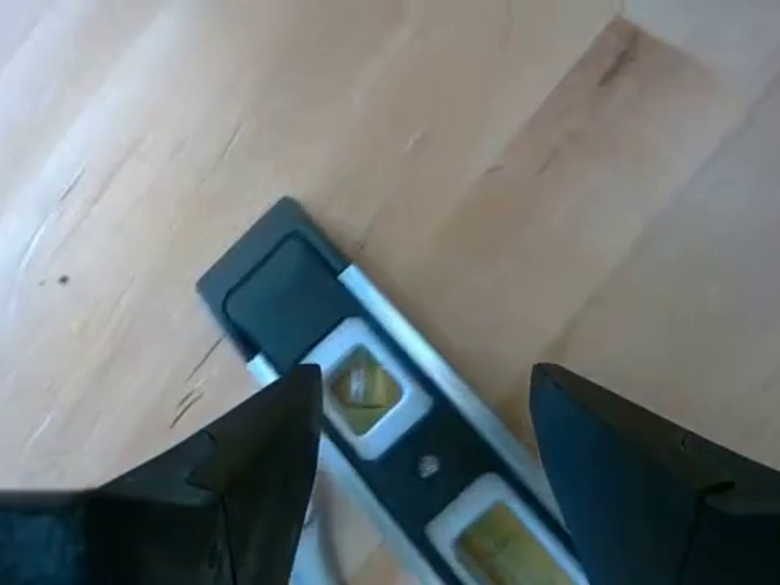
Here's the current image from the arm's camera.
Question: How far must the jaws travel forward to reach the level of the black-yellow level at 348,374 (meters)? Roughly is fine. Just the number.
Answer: 0.03

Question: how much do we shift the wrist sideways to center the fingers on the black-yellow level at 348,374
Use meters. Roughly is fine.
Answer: left: 0.02

